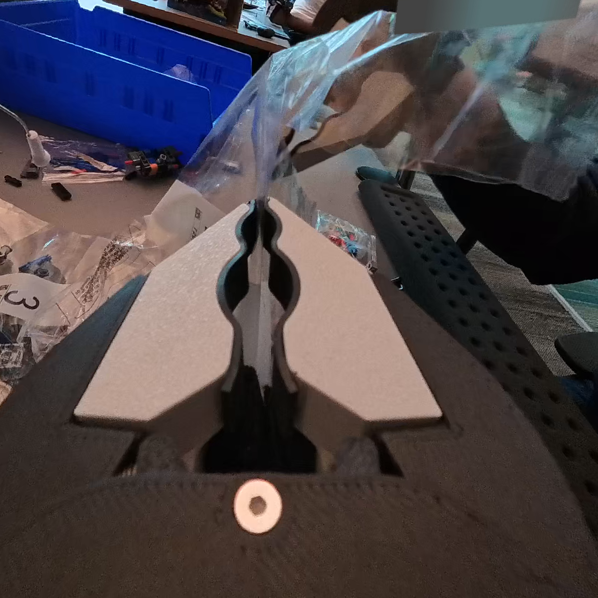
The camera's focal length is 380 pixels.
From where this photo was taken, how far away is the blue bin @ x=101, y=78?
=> About 361 mm.
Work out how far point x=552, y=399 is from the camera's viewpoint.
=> Approximately 338 mm.
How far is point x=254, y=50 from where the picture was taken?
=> Somewhere near 1485 mm.
